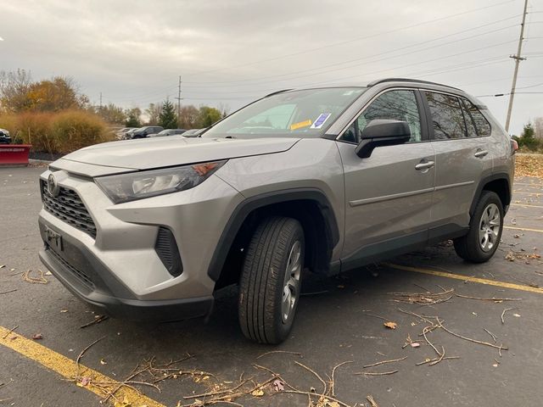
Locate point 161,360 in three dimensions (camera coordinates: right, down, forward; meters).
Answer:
(-0.65, 0.94, 2.58)

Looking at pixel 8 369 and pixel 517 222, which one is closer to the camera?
pixel 8 369

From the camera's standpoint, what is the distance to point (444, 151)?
3832 mm

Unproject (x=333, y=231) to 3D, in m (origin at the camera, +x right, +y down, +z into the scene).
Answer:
(0.42, 0.18, 2.89)

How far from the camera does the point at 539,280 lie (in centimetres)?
418

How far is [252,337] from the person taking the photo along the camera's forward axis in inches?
104

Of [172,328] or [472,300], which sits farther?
[472,300]

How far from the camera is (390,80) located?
366cm

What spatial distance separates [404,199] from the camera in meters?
3.43

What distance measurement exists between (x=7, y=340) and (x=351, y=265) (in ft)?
7.68

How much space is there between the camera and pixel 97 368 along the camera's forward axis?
2488mm

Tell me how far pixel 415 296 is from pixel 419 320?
0.51 meters

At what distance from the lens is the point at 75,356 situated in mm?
2615

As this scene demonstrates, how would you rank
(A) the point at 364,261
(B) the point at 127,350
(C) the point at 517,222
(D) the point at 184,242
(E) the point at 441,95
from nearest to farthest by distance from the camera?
(D) the point at 184,242
(B) the point at 127,350
(A) the point at 364,261
(E) the point at 441,95
(C) the point at 517,222

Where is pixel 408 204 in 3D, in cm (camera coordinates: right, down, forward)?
(110, 1, 348)

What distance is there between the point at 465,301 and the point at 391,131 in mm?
1712

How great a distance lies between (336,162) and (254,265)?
2.98ft

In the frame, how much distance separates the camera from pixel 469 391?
235 cm

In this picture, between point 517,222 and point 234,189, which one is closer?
point 234,189

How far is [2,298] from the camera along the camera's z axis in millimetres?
3443

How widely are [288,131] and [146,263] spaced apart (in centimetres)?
150

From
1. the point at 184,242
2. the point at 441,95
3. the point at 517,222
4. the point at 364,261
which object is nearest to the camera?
the point at 184,242

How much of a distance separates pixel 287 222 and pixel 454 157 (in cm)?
210
